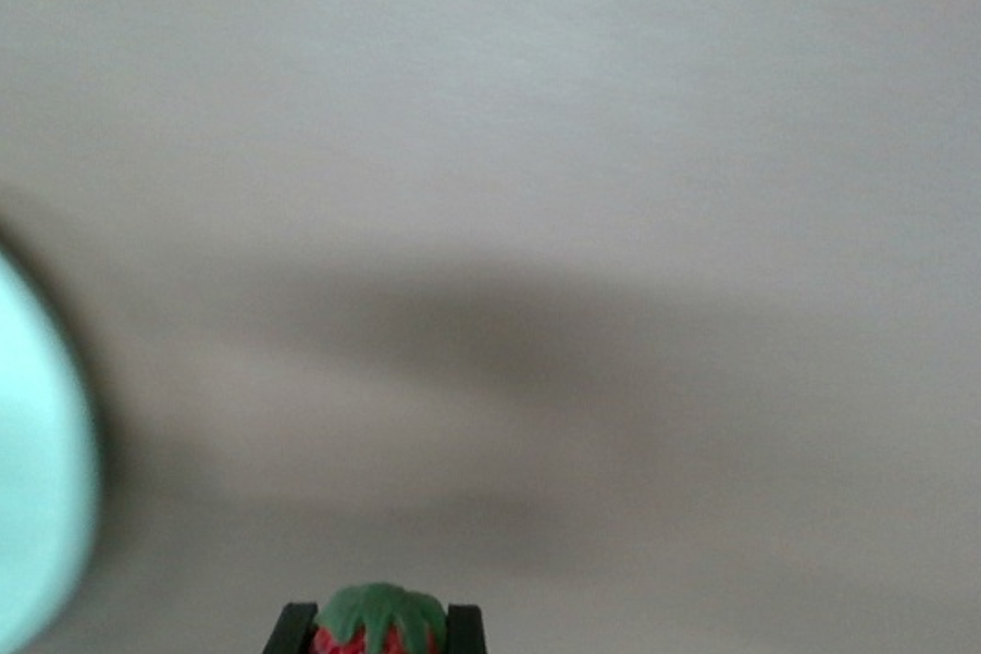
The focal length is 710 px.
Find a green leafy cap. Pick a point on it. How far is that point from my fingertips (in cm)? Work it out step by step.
Where the fingertips would meet: pixel (379, 646), depth ≈ 16.4 cm
Green leafy cap: pixel (368, 607), depth ≈ 13.8 cm
Ahead = object depth − fingertip depth = 13.8 − 16.4 = -2.6 cm
Right of the fingertips ≈ -0.1 cm
Down from the fingertips ≈ -1.8 cm
Straight-line distance = √(ahead² + right² + down²) = √((-2.6)² + (-0.1)² + (-1.8)²) = 3.2 cm
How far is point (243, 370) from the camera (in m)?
0.24
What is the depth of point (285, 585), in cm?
26.4
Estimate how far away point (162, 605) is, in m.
0.27
